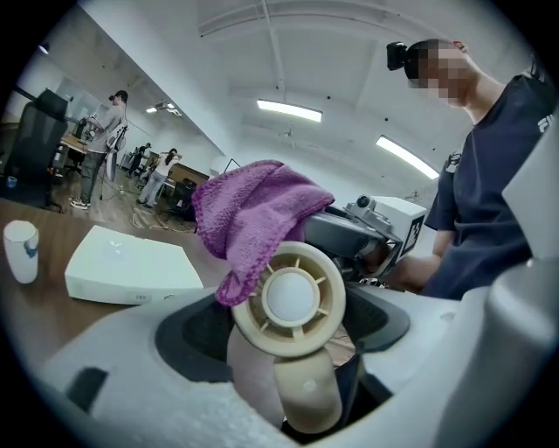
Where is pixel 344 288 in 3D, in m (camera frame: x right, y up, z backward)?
(0.046, -0.051, -0.090)

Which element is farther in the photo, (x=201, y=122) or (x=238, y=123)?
(x=238, y=123)

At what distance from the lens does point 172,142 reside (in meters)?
3.46

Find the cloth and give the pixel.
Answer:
(253, 210)

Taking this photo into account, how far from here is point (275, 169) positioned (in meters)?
0.09

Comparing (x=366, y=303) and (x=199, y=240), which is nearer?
(x=366, y=303)

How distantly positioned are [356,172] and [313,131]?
1477 millimetres

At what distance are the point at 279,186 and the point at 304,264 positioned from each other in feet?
0.21

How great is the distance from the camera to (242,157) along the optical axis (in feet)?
11.51

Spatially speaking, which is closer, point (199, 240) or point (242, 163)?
point (199, 240)

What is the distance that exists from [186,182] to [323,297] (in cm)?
327.5

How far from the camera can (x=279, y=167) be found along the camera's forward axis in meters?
0.10

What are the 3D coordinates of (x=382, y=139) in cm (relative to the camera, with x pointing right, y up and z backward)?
(151.6, 126.8, -157.4)

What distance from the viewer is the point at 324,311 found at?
0.08m

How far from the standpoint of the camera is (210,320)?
0.07 metres

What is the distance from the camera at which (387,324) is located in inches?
1.95

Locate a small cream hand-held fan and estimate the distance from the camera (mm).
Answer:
[293, 298], 85 mm

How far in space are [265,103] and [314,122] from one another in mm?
1186

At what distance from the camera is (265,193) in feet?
0.30
